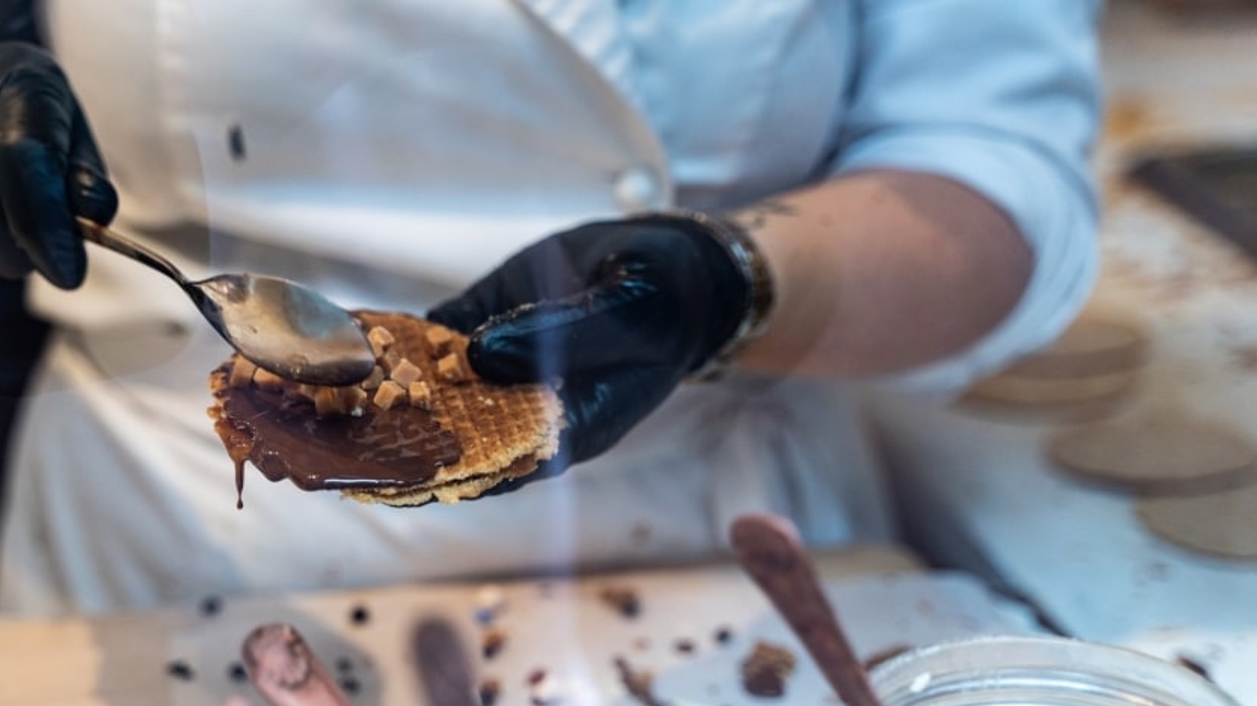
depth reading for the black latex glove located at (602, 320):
667 mm
